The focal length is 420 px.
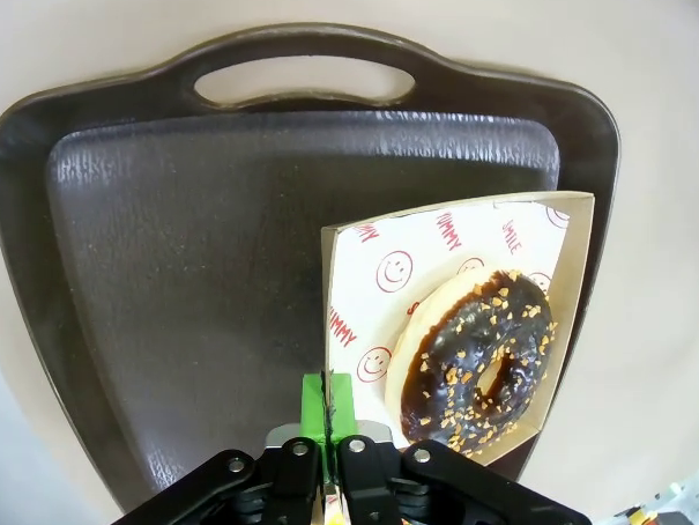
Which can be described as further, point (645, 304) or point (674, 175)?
point (645, 304)

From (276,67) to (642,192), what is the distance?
0.733ft

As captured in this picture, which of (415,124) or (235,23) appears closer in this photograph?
(235,23)

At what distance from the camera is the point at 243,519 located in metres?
0.09

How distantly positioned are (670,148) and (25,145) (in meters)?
0.35

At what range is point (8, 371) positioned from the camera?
0.20m

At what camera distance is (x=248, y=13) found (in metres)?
0.15

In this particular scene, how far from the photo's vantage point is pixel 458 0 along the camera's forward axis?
0.16 metres

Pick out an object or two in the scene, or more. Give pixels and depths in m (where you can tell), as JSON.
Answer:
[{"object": "paper-lined cardboard tray", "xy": [363, 260]}, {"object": "dark plastic tray", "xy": [184, 272], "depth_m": 0.194}, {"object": "glossy chocolate-brown ring donut", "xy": [478, 361]}]

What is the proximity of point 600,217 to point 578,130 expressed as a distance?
0.150 feet

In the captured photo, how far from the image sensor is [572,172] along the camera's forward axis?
0.19 m

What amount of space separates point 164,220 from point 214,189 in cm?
2.9

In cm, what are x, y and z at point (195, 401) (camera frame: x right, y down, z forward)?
(-9.1, 8.2, 22.8)

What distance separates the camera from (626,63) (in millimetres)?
180

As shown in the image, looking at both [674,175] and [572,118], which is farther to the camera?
[674,175]

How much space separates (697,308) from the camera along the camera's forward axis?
270mm

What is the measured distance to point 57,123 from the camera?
0.476ft

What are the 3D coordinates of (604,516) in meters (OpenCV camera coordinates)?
(0.349, 0.340, 0.417)
